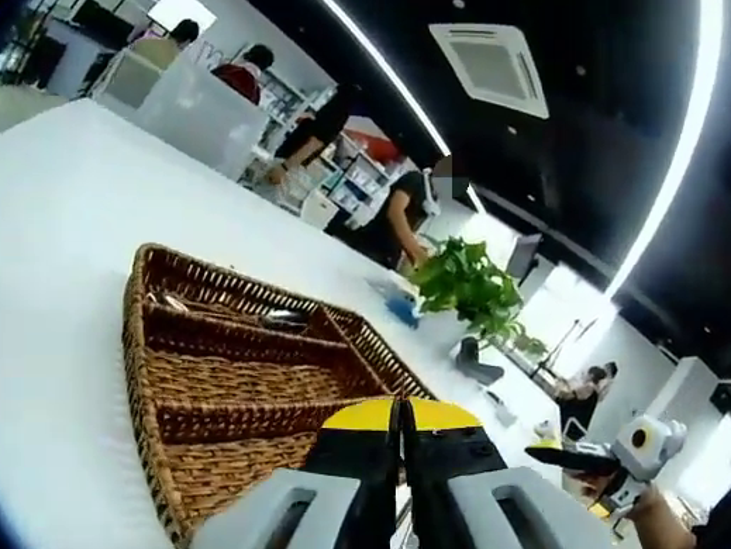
depth excess of the point at (x=496, y=110) over the point at (x=242, y=158) (cm) = 179
3D distance between the point at (x=514, y=134) and the point at (x=496, y=110) (cm) = 38
the point at (x=297, y=296) / the point at (x=254, y=61) distance (cm) = 204
Euclidean distance the point at (x=168, y=148) to the point at (x=242, y=158) (cm) = 31
farther one between the point at (x=254, y=61) and the point at (x=207, y=345) = point at (x=254, y=61)
depth at the point at (x=297, y=296) (cm) = 37
